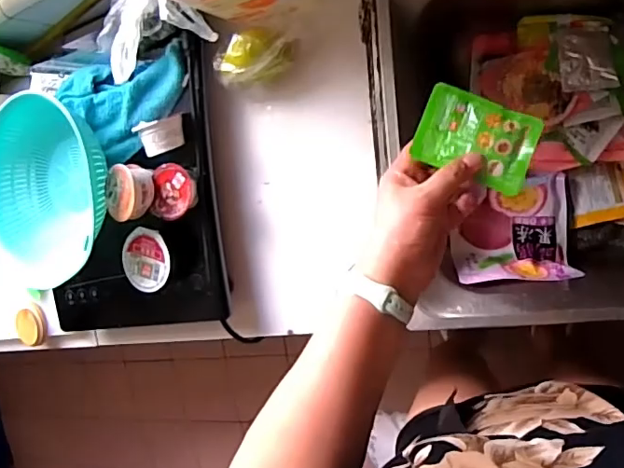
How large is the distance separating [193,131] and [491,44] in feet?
1.264

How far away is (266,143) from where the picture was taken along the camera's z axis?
0.665m

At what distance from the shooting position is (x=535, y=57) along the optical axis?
0.655m

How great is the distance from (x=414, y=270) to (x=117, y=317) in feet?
1.449

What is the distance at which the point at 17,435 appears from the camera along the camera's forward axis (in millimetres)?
2165

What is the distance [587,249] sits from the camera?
676 mm

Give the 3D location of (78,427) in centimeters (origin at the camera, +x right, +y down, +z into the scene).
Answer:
(-92.9, 66.9, 197.2)

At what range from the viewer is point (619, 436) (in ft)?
0.951

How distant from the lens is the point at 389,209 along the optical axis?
0.466 m

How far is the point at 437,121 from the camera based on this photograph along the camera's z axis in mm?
473

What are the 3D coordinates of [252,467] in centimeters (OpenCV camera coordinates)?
(-4.9, 16.1, 38.2)

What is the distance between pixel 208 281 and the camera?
650mm

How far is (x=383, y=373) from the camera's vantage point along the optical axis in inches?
17.18

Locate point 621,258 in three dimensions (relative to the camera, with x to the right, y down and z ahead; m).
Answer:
(0.398, 0.025, 0.666)
